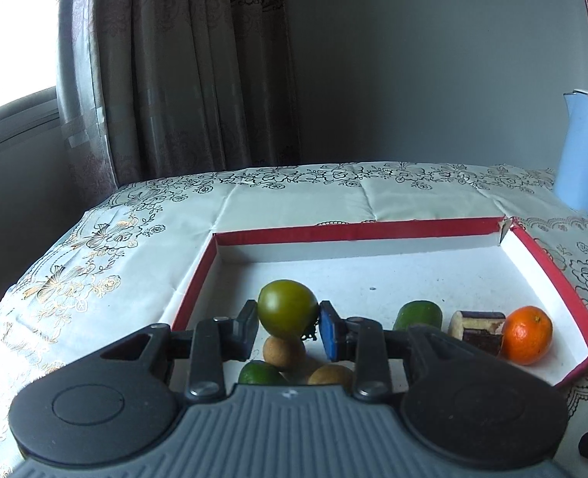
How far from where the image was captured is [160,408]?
0.164 feet

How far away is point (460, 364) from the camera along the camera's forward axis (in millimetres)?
63

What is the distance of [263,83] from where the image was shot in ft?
3.085

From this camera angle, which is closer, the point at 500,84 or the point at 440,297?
the point at 440,297

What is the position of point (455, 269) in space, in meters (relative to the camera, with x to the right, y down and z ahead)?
(0.149, 0.029, 0.235)

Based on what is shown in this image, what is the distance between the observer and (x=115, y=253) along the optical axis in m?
0.302

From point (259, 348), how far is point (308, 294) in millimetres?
72

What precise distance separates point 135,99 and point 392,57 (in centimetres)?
86.0

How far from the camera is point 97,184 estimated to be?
53.4cm

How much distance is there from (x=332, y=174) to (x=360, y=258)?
0.240 metres

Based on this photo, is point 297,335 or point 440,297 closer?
point 297,335

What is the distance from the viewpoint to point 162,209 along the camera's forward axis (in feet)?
1.287

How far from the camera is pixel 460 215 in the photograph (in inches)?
12.91

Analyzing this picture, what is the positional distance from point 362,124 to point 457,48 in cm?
49.2

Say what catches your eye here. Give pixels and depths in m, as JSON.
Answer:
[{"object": "red box", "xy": [393, 226], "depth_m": 0.254}, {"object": "orange", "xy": [527, 335], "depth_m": 0.132}, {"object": "floral tablecloth", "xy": [105, 270], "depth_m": 0.271}, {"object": "green tomato", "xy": [288, 313], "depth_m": 0.132}]

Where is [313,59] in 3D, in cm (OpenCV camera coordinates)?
(7.9, -71.7, 98.2)

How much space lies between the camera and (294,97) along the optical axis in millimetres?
1083

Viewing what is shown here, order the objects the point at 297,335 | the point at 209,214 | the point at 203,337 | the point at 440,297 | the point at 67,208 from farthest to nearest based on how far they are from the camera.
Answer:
the point at 67,208
the point at 209,214
the point at 440,297
the point at 297,335
the point at 203,337
